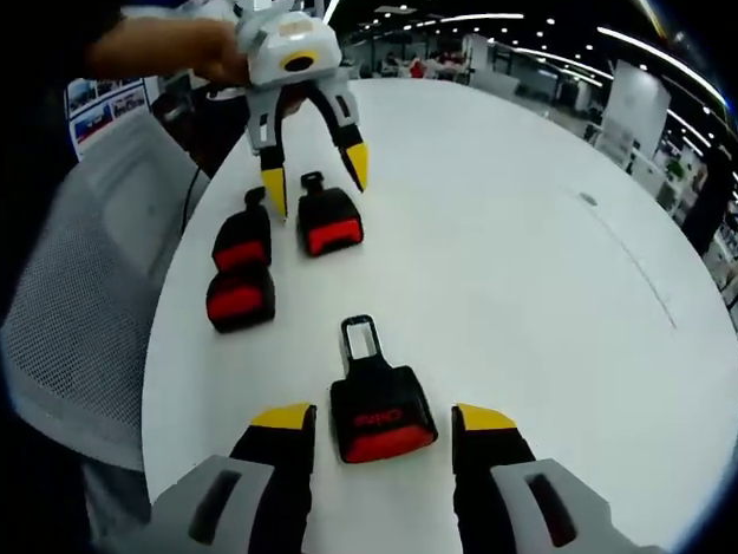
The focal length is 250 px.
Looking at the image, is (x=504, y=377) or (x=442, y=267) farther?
(x=442, y=267)

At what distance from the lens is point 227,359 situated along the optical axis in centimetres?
15.9

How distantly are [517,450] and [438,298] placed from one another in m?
0.13

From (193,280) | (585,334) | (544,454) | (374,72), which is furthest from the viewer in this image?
(374,72)

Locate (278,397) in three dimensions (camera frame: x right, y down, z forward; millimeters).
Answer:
(-59, 77, 142)

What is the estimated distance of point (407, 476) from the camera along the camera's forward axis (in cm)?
10.9

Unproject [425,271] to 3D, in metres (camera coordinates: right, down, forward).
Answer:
(0.047, -0.005, 0.204)

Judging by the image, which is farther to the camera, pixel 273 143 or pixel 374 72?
pixel 374 72

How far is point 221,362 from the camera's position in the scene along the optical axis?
15.7 cm

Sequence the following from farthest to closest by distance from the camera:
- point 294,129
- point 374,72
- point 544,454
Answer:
point 374,72, point 294,129, point 544,454

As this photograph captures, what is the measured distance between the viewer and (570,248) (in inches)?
8.62

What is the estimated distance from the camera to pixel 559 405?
0.401ft

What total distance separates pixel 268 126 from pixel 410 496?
300mm

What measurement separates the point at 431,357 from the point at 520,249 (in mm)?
148

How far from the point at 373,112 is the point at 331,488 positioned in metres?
0.69

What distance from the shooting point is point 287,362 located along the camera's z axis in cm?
15.8

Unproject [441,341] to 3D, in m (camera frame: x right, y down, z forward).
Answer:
(0.049, 0.044, 0.163)

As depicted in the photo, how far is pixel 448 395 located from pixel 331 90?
0.893ft

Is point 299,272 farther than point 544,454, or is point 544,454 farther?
point 299,272

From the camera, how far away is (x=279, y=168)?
0.673 feet

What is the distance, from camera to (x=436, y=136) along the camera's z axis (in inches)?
16.34

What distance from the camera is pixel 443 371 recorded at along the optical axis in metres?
0.15

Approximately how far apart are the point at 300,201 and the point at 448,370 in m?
0.19
